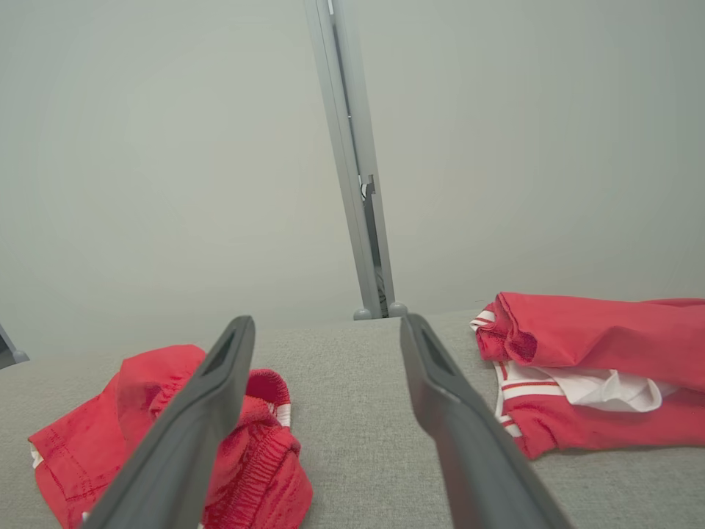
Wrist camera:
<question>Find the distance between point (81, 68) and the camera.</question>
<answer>approx. 624 mm</answer>
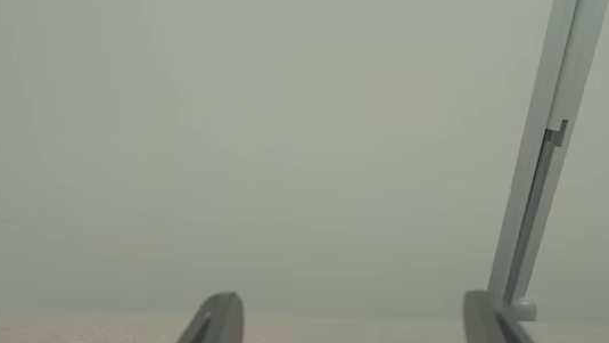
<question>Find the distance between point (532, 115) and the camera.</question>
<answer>approx. 689 mm</answer>
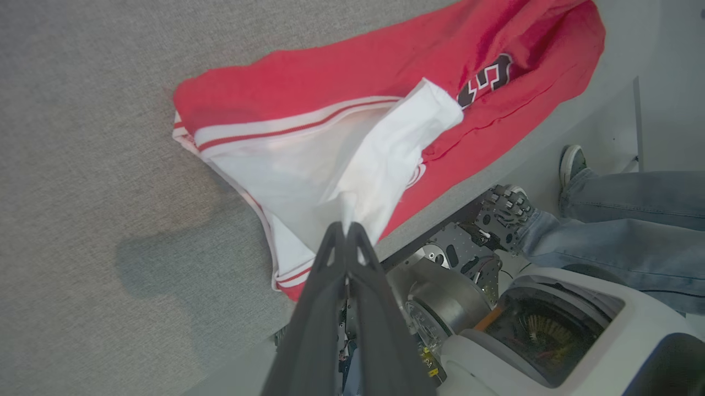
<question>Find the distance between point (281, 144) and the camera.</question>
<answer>approx. 168 mm</answer>
